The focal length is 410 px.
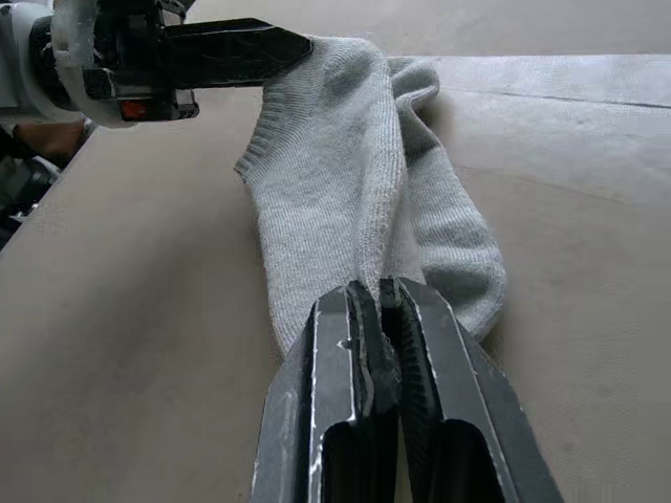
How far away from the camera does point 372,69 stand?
179 mm

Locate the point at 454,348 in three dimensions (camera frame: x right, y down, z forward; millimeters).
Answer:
(20, 16, 69)

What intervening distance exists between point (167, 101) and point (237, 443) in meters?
0.168

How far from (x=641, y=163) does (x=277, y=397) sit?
0.141 metres

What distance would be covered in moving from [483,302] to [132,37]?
19.7 cm

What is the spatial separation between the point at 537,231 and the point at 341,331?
0.098m

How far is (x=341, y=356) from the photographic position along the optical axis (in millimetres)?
68

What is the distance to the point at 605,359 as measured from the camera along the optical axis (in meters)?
0.111

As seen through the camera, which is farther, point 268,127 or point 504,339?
point 268,127

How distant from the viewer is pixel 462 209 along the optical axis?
14.2cm

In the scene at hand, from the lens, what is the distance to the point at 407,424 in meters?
0.067

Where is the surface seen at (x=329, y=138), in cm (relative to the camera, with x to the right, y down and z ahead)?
(-0.1, -4.8, 17.9)

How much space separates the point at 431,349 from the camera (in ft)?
0.225

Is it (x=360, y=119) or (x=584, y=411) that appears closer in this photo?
(x=584, y=411)

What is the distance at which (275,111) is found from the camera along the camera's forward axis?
0.646 ft

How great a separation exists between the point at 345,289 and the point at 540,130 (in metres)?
0.122

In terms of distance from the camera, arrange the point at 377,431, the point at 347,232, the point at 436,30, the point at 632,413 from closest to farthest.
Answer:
1. the point at 377,431
2. the point at 632,413
3. the point at 347,232
4. the point at 436,30

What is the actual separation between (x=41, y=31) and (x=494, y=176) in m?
0.229

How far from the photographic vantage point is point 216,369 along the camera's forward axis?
0.181m

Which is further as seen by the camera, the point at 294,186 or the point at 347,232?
the point at 294,186

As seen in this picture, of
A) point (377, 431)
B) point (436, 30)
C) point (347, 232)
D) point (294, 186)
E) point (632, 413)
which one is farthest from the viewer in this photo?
point (436, 30)

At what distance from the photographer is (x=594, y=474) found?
3.94 inches

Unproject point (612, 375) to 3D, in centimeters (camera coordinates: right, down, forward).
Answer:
(7.4, 3.3, 10.8)
